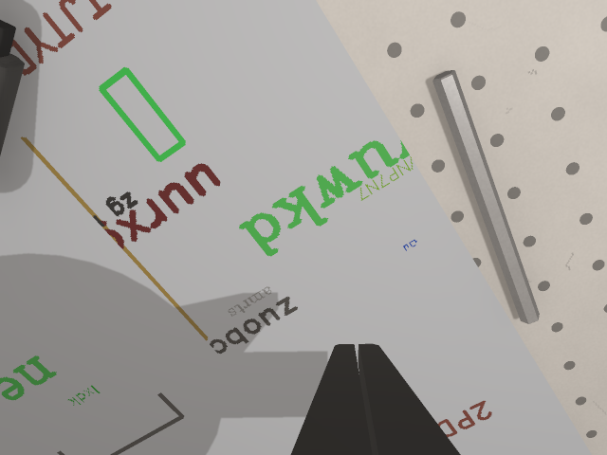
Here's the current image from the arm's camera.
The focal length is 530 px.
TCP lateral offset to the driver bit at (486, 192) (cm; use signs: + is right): +3.5
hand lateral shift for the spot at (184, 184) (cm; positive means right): -4.2
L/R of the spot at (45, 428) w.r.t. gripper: left
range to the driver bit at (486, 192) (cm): 13.4
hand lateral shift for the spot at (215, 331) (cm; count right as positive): -3.7
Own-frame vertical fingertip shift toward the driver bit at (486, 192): up
